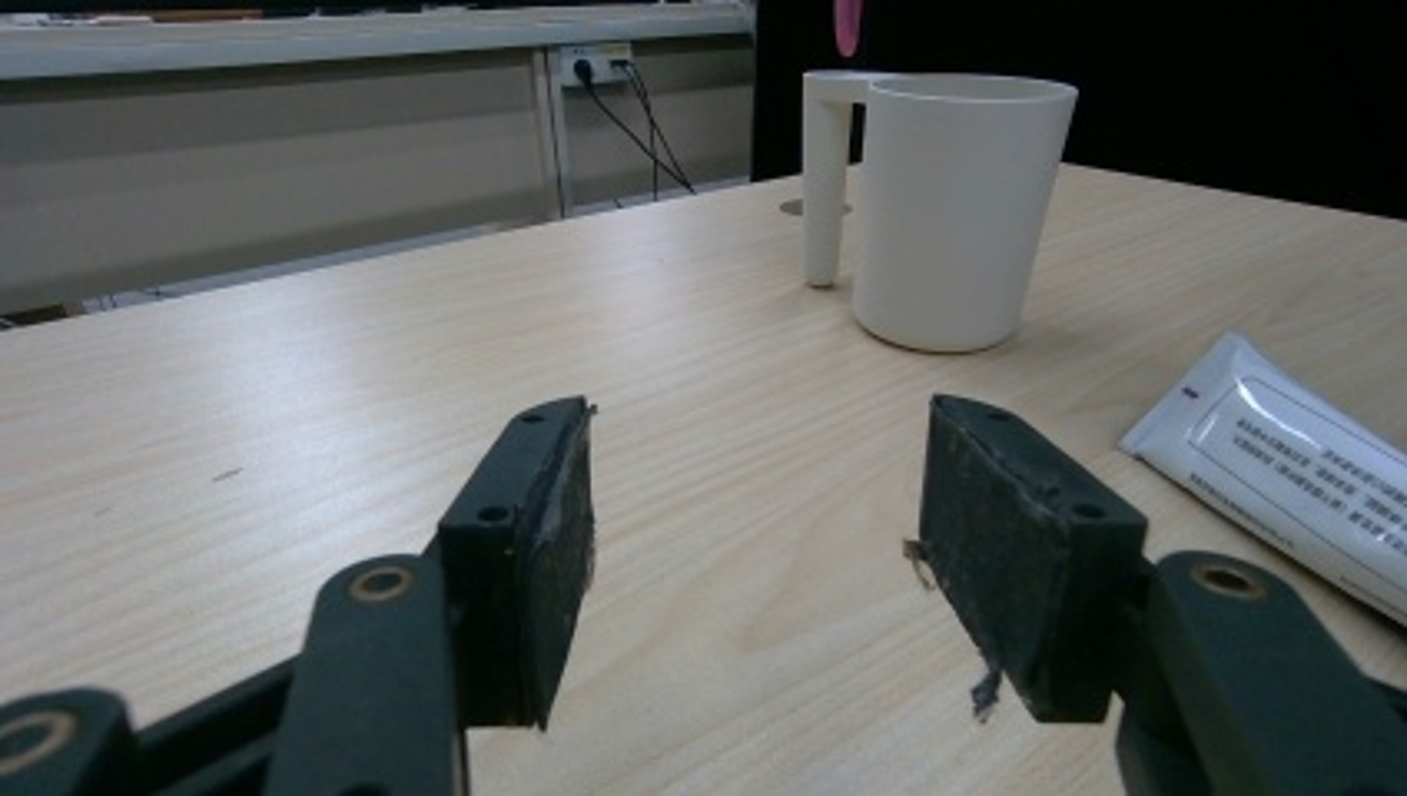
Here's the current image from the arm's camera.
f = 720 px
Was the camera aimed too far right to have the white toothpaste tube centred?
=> No
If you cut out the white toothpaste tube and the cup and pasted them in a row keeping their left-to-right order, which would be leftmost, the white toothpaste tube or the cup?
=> The cup
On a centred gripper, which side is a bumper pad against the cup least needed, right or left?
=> Left
